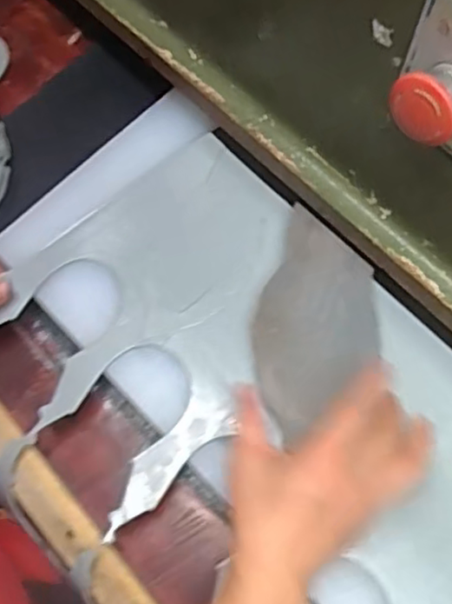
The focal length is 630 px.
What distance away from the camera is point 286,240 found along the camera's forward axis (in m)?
0.506

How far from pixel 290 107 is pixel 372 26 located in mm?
121

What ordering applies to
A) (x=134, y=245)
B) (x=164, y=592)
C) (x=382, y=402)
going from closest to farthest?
(x=382, y=402) < (x=164, y=592) < (x=134, y=245)

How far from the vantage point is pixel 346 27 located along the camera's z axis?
1.202 ft

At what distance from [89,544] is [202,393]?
13.5 cm

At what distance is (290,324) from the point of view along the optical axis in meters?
0.477

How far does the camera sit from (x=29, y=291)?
1.670ft

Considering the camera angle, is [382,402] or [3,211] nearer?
[382,402]

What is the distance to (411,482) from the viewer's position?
0.405 m

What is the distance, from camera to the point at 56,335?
0.515m

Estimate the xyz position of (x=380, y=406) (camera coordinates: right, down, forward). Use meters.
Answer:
(0.096, 0.066, 0.404)

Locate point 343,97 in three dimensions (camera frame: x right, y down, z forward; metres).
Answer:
(0.072, -0.127, 0.409)

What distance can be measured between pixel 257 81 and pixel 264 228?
11.1cm

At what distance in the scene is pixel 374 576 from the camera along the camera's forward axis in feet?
1.398

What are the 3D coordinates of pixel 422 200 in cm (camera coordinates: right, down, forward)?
(12.5, -6.5, 42.4)

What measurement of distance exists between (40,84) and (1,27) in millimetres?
82

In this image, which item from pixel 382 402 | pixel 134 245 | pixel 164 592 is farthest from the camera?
pixel 134 245

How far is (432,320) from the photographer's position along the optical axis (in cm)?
46.0

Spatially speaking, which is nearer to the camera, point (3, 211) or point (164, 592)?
point (164, 592)

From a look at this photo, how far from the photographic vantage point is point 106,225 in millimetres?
526

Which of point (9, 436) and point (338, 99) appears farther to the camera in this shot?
point (9, 436)

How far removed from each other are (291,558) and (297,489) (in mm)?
39

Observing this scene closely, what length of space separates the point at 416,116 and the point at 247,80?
196mm
